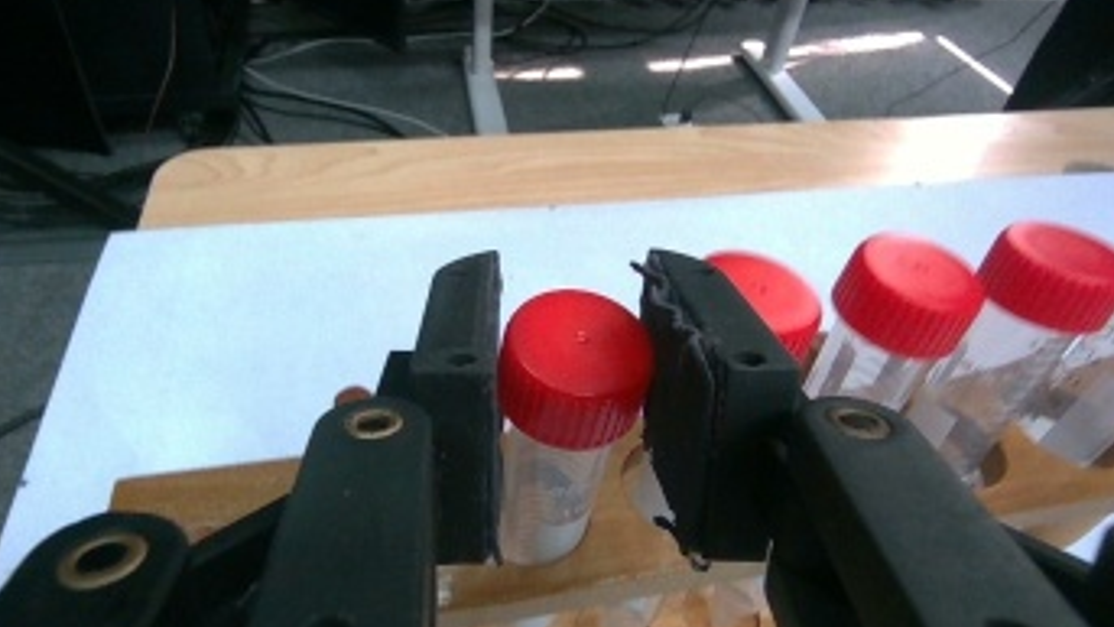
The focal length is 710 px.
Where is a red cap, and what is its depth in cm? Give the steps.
Location: (576, 365)
Edges: (576, 290), (576, 449)
Size in pixels = 449 - 290 = 159 px
Real size ≈ 2.0 cm
Depth = focal length · real size / size in pixels = 710 · 2.0 / 159 = 8.9 cm
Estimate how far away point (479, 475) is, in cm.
7.8
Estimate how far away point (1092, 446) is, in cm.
14.6
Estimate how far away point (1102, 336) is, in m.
0.14
